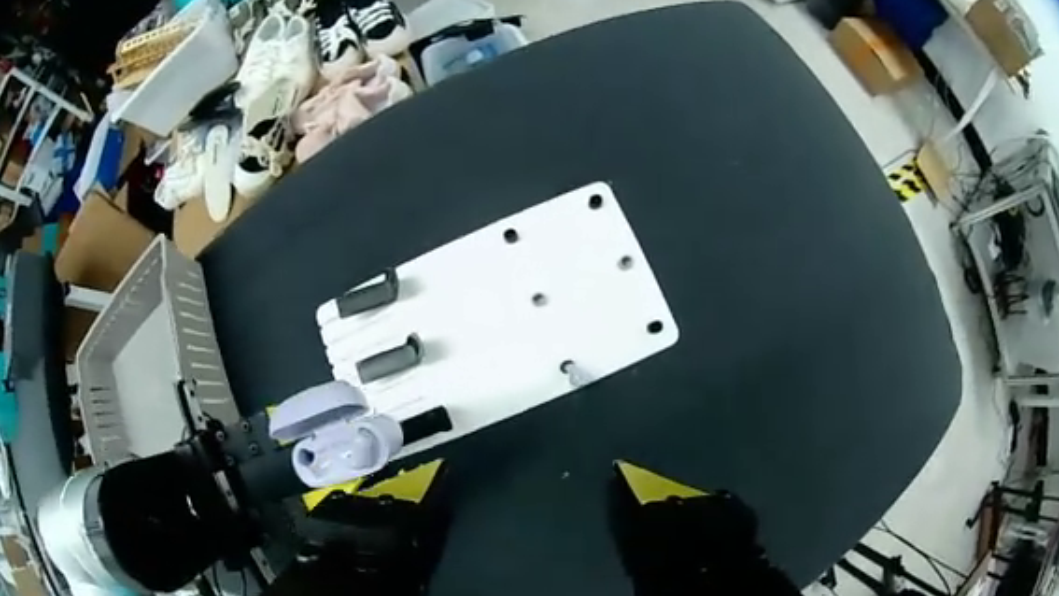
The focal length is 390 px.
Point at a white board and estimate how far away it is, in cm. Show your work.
Position in the image: (505, 307)
Endpoints: (457, 241), (530, 407)
Size in pixels = √((530 − 457)² + (407 − 241)²) = 181 px
Real size ≈ 15.7 cm
Distance = focal length × real size / size in pixels = 390 × 15.7 / 181 = 33.8 cm
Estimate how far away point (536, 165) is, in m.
0.354
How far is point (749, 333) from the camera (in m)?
0.326
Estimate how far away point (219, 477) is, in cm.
15.0
